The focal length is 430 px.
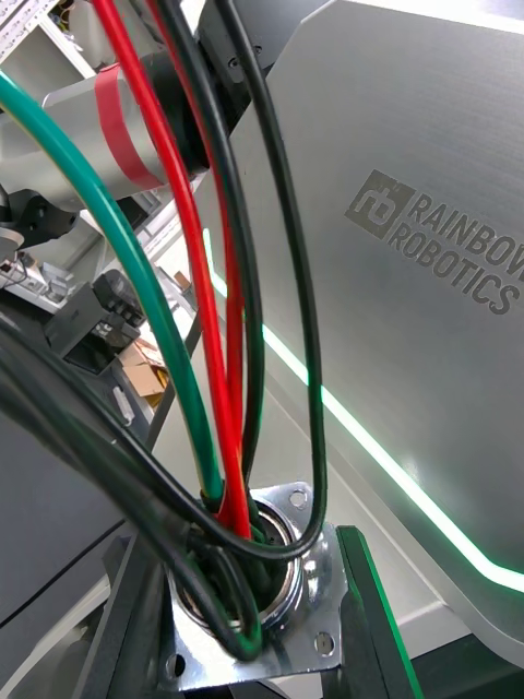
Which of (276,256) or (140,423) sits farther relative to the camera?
(140,423)

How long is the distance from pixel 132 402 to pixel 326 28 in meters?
2.869

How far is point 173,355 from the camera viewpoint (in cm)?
8.2

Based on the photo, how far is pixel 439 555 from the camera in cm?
10.2

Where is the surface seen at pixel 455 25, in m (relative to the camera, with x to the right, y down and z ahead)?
(0.057, -0.094, 0.123)

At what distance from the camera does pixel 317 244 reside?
0.474ft

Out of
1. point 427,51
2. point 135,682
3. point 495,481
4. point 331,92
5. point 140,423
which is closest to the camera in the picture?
point 135,682

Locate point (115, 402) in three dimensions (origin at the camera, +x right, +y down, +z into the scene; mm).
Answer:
(-959, 366, 2867)

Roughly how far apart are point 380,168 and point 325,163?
23mm

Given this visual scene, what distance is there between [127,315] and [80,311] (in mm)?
331

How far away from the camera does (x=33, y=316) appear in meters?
2.681

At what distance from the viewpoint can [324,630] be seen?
0.284ft

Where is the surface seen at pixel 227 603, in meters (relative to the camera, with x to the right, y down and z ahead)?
(-0.006, 0.052, 0.087)

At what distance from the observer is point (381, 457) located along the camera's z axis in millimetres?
116

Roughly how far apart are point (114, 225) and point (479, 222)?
0.088 metres

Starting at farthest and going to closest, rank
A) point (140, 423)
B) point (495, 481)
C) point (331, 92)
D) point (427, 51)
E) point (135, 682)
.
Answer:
point (140, 423), point (331, 92), point (427, 51), point (495, 481), point (135, 682)

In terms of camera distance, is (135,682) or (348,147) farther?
(348,147)

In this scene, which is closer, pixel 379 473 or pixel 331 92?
pixel 379 473

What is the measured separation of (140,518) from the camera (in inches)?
3.05

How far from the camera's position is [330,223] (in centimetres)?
14.2

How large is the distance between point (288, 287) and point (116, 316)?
9.472 ft

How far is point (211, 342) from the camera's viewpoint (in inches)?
3.39
